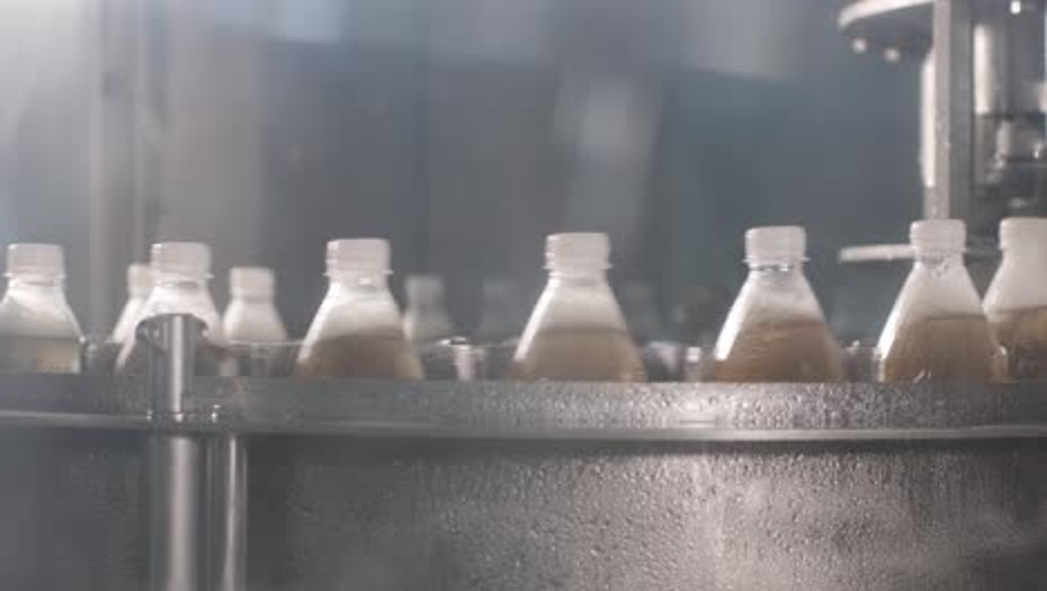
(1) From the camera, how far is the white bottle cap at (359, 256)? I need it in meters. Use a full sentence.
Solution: In camera coordinates, the white bottle cap at (359, 256) has a depth of 1.082 m.
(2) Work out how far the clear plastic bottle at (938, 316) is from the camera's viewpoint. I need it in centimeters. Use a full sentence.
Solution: Seen from the camera, the clear plastic bottle at (938, 316) lies at a depth of 105.8 cm.
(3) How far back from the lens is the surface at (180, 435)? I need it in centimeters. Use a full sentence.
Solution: Along the camera's viewing axis, the surface at (180, 435) is 96.4 cm out.
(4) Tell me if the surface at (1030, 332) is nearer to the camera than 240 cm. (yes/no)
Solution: Yes.
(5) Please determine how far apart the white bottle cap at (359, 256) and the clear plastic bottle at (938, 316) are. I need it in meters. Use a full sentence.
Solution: The Euclidean distance from the white bottle cap at (359, 256) to the clear plastic bottle at (938, 316) measures 0.286 m.
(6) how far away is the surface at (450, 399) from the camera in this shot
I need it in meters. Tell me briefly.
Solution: The surface at (450, 399) is at a depth of 0.959 m.
